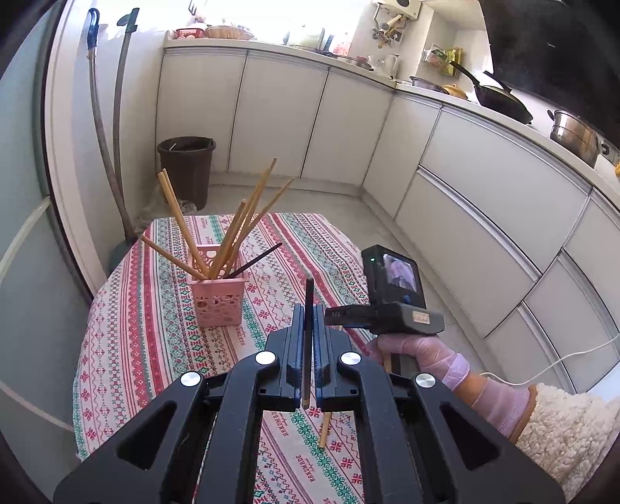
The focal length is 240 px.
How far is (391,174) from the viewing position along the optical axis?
46.40 inches

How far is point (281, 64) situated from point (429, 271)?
3.873 ft

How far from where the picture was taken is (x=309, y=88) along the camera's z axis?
97.0 centimetres

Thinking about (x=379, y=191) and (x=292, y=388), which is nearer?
(x=292, y=388)

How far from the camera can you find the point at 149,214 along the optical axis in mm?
825

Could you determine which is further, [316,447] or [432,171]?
[432,171]

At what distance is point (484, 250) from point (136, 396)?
39.29 inches

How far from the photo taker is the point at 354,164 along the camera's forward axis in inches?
52.56

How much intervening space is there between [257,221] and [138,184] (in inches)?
32.90

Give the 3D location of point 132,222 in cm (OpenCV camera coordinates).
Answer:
(-70.6, -12.3, 75.5)

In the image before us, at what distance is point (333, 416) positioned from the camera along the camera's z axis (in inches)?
10.45

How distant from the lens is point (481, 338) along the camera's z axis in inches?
26.73

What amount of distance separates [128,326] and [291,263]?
32.7 centimetres

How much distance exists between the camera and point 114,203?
1.865 ft

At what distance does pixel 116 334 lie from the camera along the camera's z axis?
0.257 meters

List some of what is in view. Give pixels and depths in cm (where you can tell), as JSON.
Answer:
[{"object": "dark bin", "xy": [188, 163], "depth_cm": 80.3}, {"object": "dark chopstick", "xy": [309, 341]}, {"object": "desk", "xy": [128, 349], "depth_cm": 25.1}, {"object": "pink perforated basket", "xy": [218, 296], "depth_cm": 29.0}]

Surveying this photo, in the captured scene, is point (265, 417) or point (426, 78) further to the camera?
point (426, 78)

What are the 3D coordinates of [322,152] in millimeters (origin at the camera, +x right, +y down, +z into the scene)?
(66, -553, 1233)
